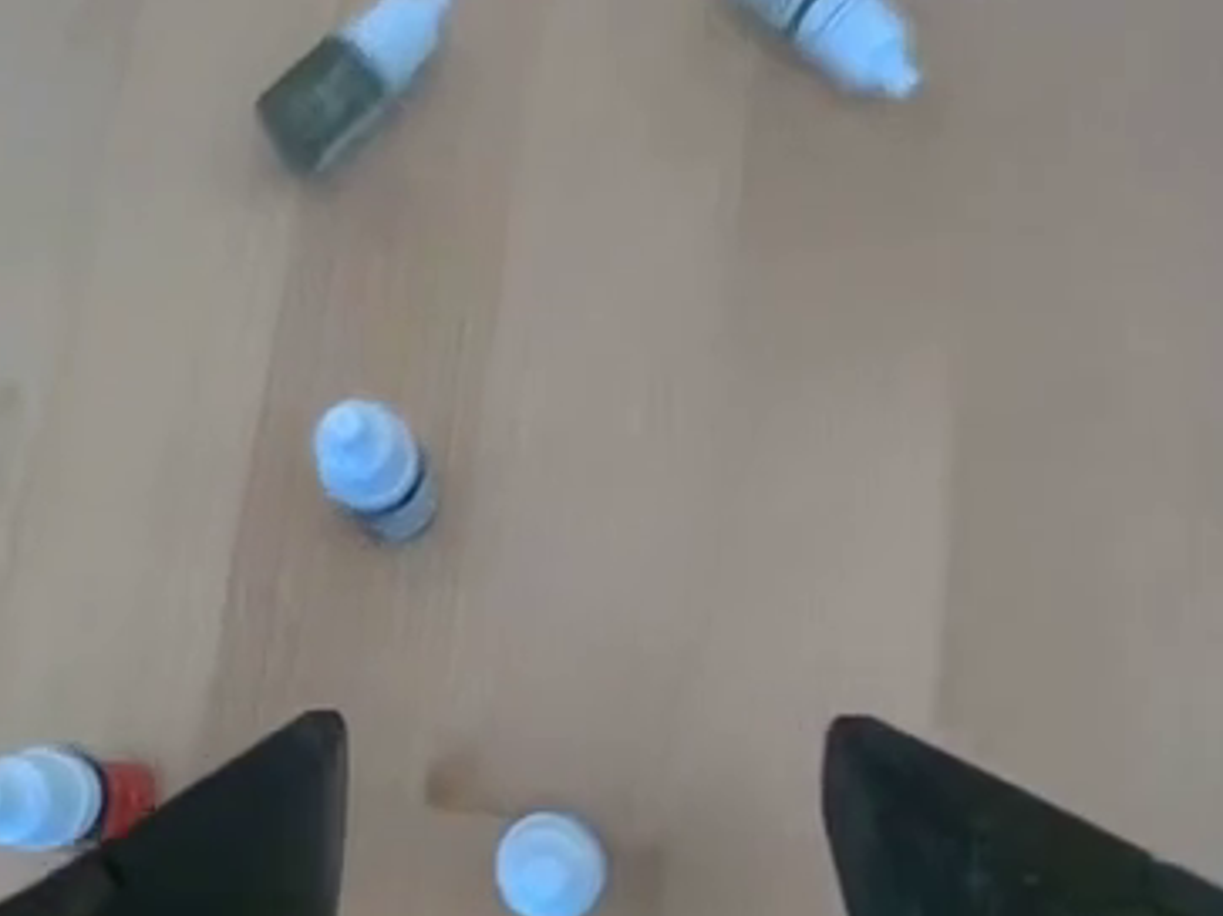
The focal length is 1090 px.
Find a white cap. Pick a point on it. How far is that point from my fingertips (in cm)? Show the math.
Where the fingertips would meet: pixel (578, 767), depth ≈ 10.9 cm
White cap: pixel (550, 857), depth ≈ 17.9 cm
Ahead = object depth - fingertip depth = 17.9 - 10.9 = 7.0 cm
Right of the fingertips ≈ 0.2 cm
Down from the fingertips ≈ 2.7 cm
Distance = sqrt(ahead^2 + right^2 + down^2) = sqrt(7.0^2 + 0.2^2 + 2.7^2) = 7.5 cm
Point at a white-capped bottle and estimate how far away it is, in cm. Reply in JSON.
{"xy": [850, 48], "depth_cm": 21.8}
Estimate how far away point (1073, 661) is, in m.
0.21
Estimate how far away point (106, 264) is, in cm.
23.7
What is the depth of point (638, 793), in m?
0.21
